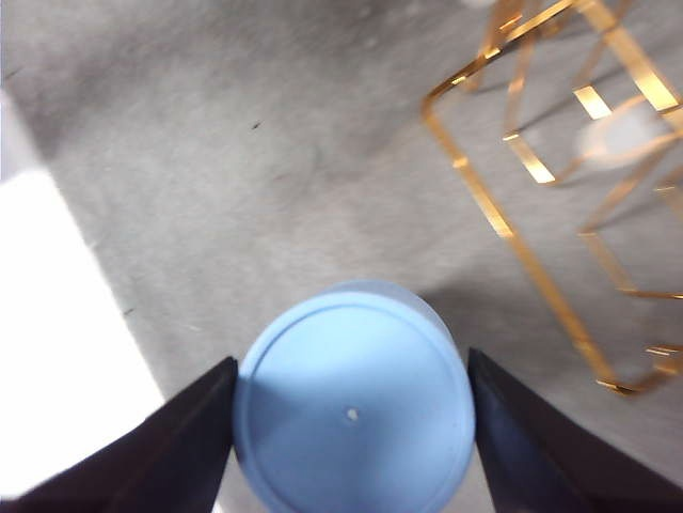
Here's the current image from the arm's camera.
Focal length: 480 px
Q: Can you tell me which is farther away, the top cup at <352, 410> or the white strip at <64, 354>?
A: the white strip
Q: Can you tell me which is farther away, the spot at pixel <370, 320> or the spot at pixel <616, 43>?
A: the spot at pixel <616, 43>
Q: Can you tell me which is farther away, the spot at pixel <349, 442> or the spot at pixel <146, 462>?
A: the spot at pixel <349, 442>
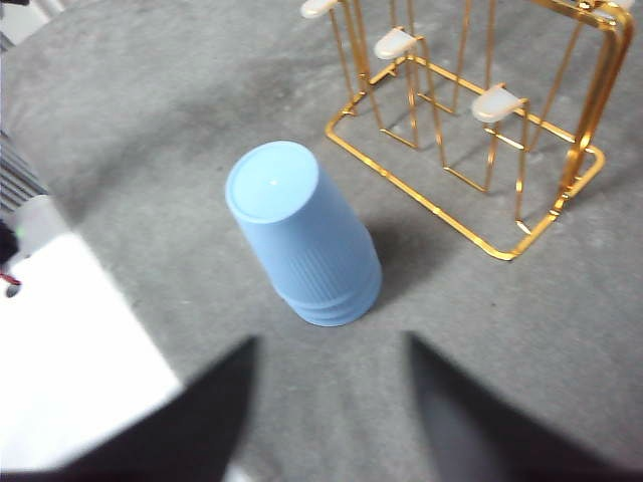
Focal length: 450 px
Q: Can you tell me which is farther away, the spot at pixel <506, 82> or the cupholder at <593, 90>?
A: the spot at pixel <506, 82>
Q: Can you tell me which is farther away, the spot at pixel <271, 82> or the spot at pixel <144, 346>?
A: the spot at pixel <271, 82>
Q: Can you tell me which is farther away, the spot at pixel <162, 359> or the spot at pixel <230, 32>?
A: the spot at pixel <230, 32>
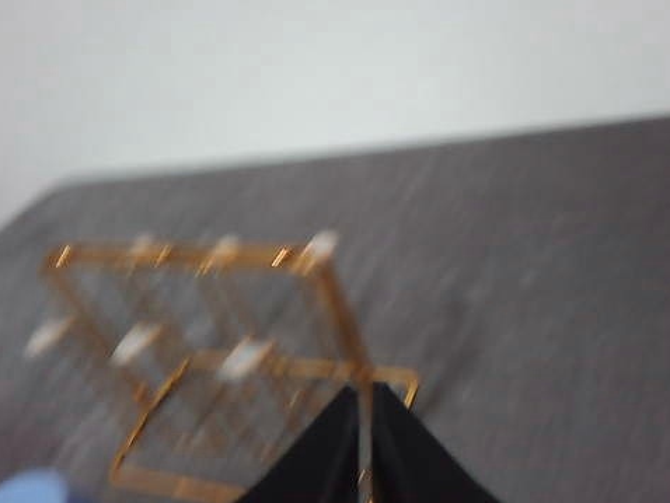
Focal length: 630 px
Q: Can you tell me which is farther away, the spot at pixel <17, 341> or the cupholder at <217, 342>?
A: the spot at pixel <17, 341>
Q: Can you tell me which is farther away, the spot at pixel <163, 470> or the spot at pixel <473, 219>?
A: the spot at pixel <473, 219>
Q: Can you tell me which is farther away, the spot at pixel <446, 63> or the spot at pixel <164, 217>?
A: the spot at pixel <164, 217>
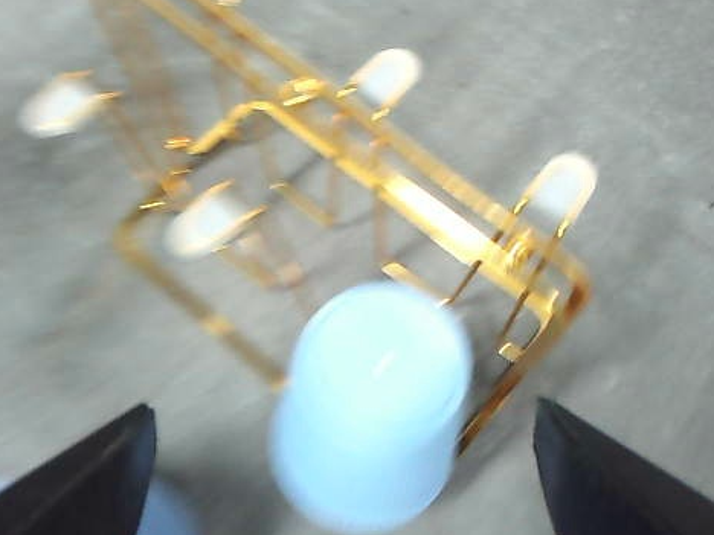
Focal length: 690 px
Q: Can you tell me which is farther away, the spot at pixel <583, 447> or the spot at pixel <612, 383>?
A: the spot at pixel <612, 383>
